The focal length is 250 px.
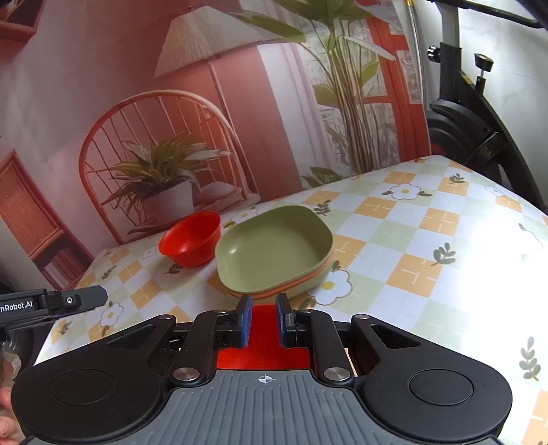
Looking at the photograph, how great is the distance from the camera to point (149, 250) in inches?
20.90

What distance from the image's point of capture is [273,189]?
651 mm

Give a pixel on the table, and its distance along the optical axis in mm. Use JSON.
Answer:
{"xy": [428, 257], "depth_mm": 271}

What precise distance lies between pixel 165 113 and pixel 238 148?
0.623 ft

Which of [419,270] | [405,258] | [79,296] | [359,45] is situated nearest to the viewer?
[79,296]

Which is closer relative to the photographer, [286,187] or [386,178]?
[386,178]

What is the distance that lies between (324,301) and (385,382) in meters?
0.241

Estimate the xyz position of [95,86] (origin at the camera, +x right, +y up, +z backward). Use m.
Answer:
(-0.373, 0.341, -0.406)

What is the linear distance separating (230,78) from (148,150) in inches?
9.91

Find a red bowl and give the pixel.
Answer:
(264, 353)

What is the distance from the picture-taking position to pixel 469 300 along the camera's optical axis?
20.3 centimetres

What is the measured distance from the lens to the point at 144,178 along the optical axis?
57.8 centimetres

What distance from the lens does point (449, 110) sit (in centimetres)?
51.2

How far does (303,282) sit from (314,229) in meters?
0.099

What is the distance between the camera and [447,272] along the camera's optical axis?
242 mm

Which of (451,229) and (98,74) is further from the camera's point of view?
(98,74)

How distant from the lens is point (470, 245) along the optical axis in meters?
0.253

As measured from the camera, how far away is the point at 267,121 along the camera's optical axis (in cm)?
54.8

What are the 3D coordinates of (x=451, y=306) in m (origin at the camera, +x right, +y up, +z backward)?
(0.200, -0.071, -0.209)
